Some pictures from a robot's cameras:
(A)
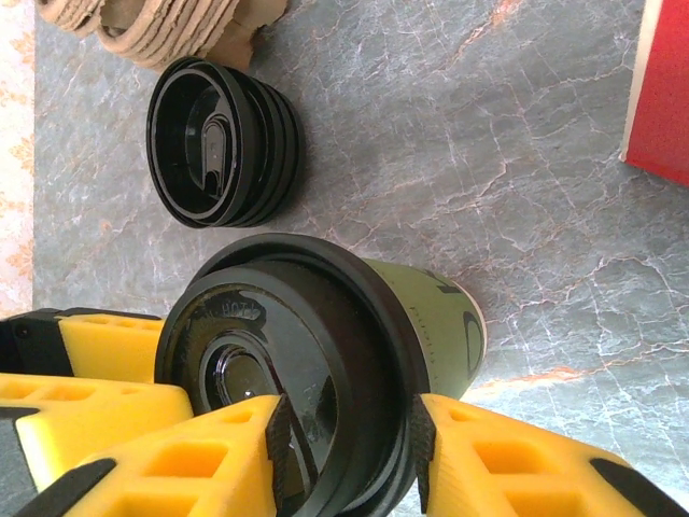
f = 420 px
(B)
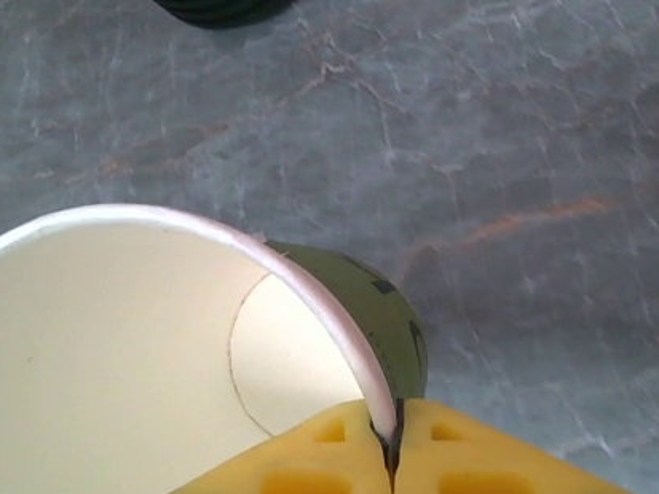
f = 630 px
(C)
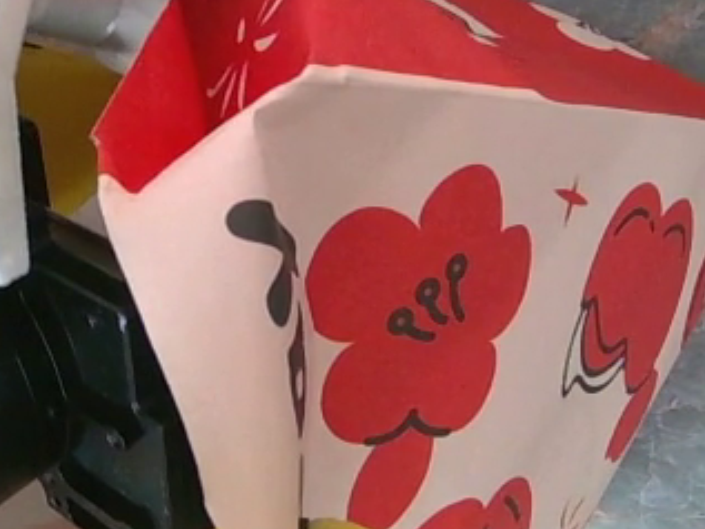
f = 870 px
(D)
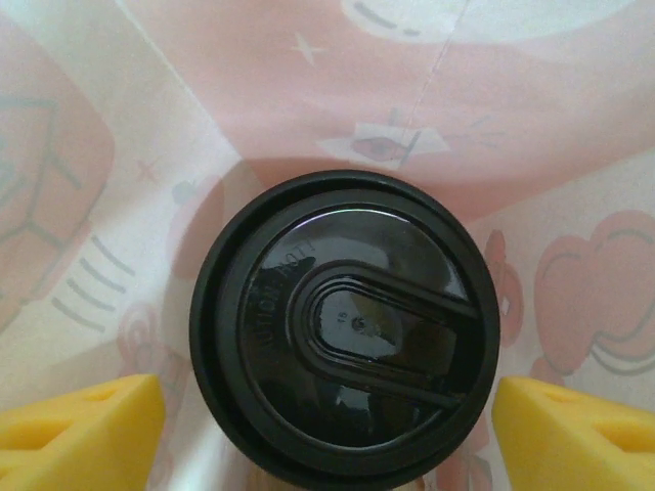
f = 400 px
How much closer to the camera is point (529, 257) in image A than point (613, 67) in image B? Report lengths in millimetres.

38

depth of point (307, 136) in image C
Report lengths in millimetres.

92

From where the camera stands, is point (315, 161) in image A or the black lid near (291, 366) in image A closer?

black lid near (291, 366) in image A

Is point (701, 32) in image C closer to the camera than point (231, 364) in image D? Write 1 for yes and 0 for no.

0

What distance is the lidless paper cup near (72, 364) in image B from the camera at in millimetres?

133

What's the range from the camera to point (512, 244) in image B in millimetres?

234

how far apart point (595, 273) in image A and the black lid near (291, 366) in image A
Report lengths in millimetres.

135

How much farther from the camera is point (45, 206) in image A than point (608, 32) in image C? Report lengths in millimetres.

175

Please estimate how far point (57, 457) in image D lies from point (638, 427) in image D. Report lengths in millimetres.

95

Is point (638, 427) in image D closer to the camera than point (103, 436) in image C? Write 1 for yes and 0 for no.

1

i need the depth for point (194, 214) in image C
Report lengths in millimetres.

82

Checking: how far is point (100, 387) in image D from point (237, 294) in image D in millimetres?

36

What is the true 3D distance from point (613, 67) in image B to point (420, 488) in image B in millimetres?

210

